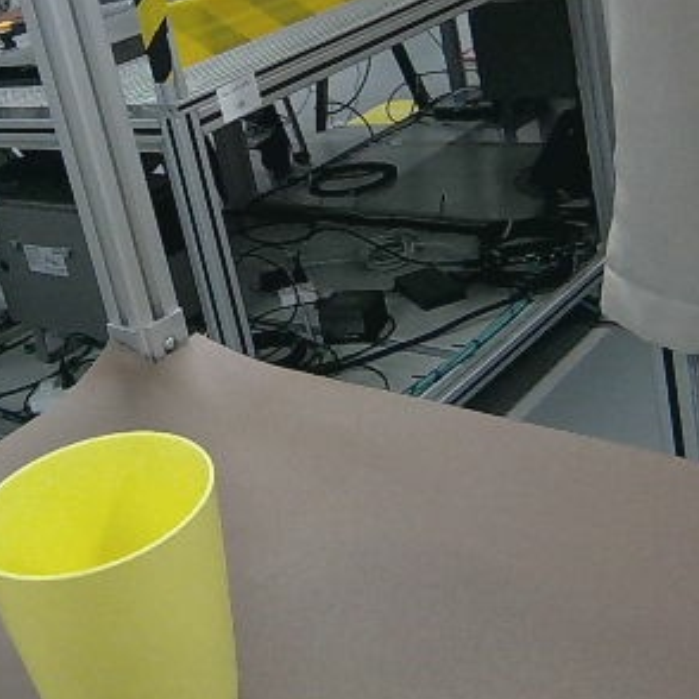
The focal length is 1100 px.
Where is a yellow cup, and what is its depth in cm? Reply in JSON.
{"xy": [98, 543], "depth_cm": 38.3}
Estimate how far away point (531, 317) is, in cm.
211.3
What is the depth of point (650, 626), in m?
0.36
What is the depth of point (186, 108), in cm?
146.8
